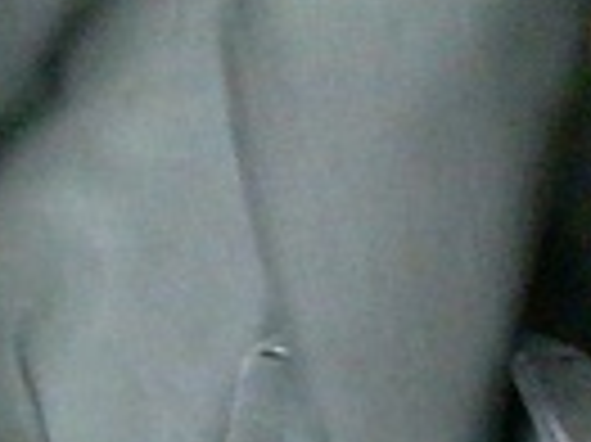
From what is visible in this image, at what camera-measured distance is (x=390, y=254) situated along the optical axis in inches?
3.24

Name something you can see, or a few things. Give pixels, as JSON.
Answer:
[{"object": "cloth", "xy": [101, 178]}]

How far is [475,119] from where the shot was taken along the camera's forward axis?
0.267 ft

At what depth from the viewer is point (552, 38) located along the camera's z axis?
8.2 centimetres

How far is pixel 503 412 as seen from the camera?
8.5 cm

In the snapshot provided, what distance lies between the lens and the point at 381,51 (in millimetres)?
83

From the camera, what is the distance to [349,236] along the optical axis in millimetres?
83
